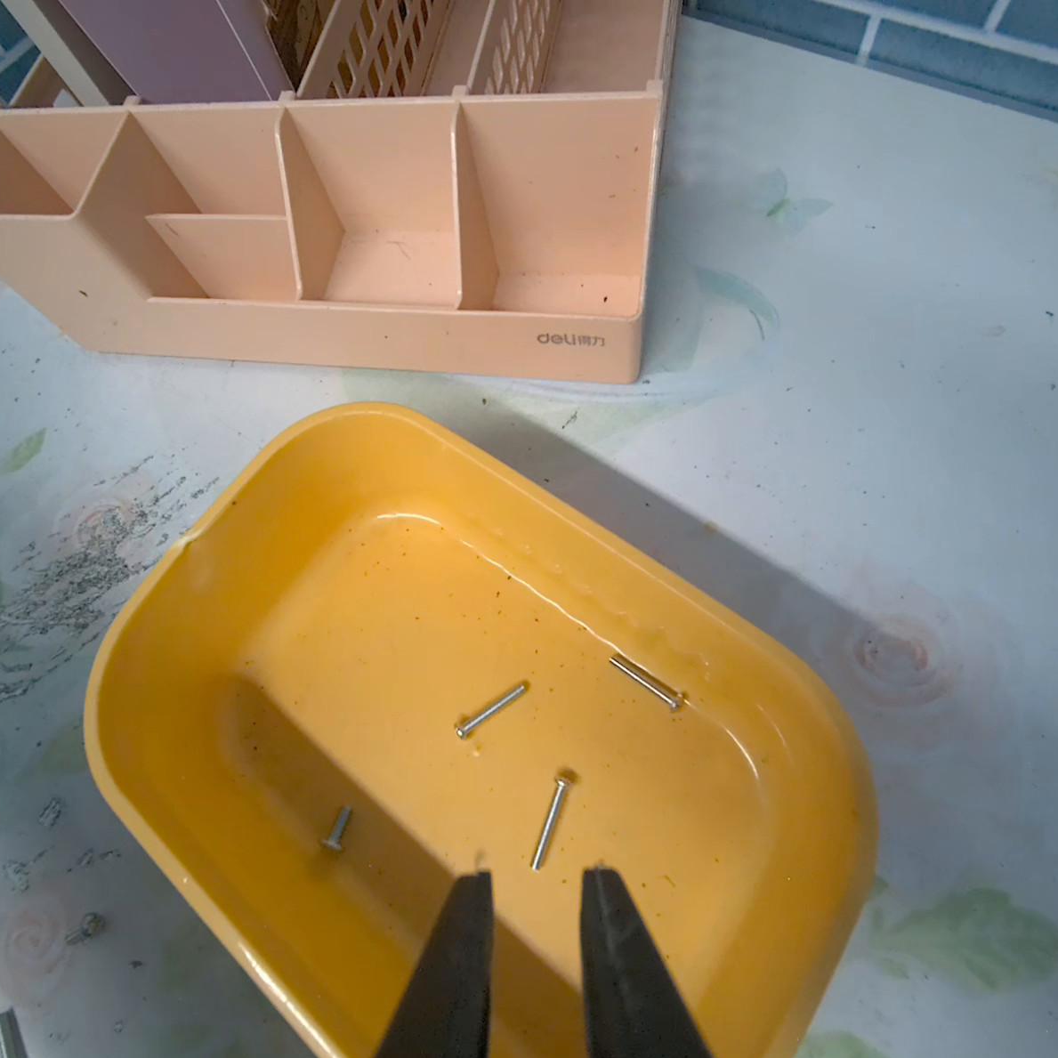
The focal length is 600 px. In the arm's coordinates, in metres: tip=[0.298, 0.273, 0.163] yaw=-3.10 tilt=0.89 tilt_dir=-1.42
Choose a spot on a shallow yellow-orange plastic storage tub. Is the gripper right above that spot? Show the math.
Shallow yellow-orange plastic storage tub: at (384, 584)
Where the gripper would land: (574, 863)
Offset right in the picture ≈ -0.085 m
Offset up in the picture ≈ 0.111 m
Picture right, in the arm's axes = (cos(yaw), sin(yaw)) = (cos(-3.10), sin(-3.10)) = (-0.999, -0.042)
Picture up, in the arm's axes = (-sin(yaw), cos(yaw)) = (0.042, -0.999)
Move = offset right * picture right + offset up * picture up = -0.085 * (-0.999, -0.042) + 0.111 * (0.042, -0.999) = (0.090, -0.107) m
New position = tip + move = (0.298, 0.273) + (0.090, -0.107) = (0.388, 0.166) m
Distance to move = sqrt(0.090^2 + (-0.107)^2) = 0.140 m
Lined up (within 0.02 m)? 0.140 >= 0.02, so no
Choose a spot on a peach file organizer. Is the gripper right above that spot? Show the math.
Peach file organizer: at (408, 216)
Where the gripper would land: (574, 863)
Offset right in the picture ≈ -0.074 m
Offset up in the picture ≈ 0.282 m
Picture right, in the arm's axes = (cos(yaw), sin(yaw)) = (cos(-3.10), sin(-3.10)) = (-0.999, -0.042)
Picture up, in the arm's axes = (-sin(yaw), cos(yaw)) = (0.042, -0.999)
Move = offset right * picture right + offset up * picture up = -0.074 * (-0.999, -0.042) + 0.282 * (0.042, -0.999) = (0.086, -0.279) m
New position = tip + move = (0.298, 0.273) + (0.086, -0.279) = (0.384, -0.006) m
Distance to move = sqrt(0.086^2 + (-0.279)^2) = 0.292 m
Lined up (within 0.02 m)? 0.292 >= 0.02, so no
